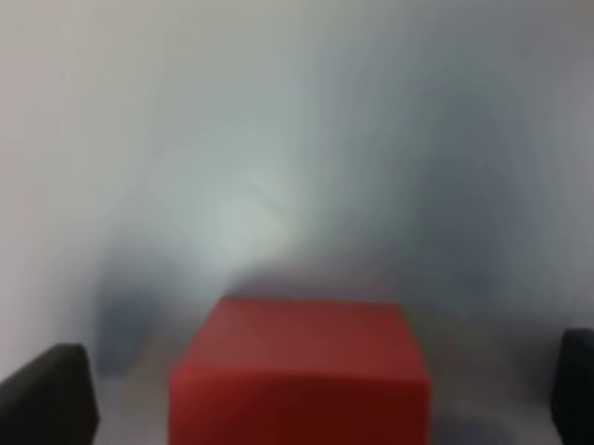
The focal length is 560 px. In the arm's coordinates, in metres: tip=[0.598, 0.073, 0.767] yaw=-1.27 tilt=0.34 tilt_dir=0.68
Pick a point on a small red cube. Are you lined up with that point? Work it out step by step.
Small red cube: at (298, 376)
Going straight down, the gripper lands at: (310, 364)
Error right in the image ~ 0.000 m
Error up in the image ~ 0.006 m (measured in the arm's xy plane; from this camera angle, the point appears below the landing spot)
Image right, in the arm's axes = (cos(yaw), sin(yaw)) = (cos(-1.27), sin(-1.27)) = (0.296, -0.955)
Image up, in the arm's axes = (-sin(yaw), cos(yaw)) = (0.955, 0.296)
Move = error right * image right + error up * image up = 0.000 * (0.296, -0.955) + 0.006 * (0.955, 0.296) = (0.006, 0.002) m
Target = tip + move = (0.598, 0.073) + (0.006, 0.002) = (0.604, 0.075) m
Length of the move = sqrt(0.006**2 + 0.002**2) = 0.006 m
Lined up (within 0.02 m)? 0.006 < 0.02, so yes
